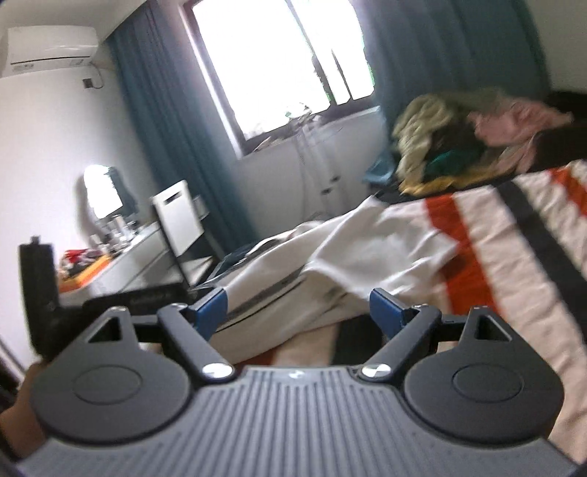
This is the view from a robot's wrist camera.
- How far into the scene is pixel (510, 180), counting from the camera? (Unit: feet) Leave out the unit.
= 1.9
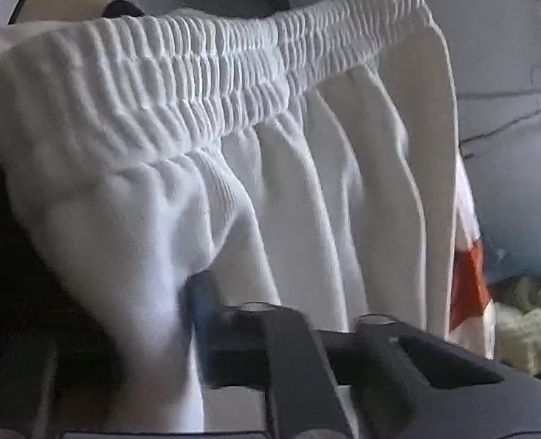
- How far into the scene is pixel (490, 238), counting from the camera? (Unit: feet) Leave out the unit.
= 5.5
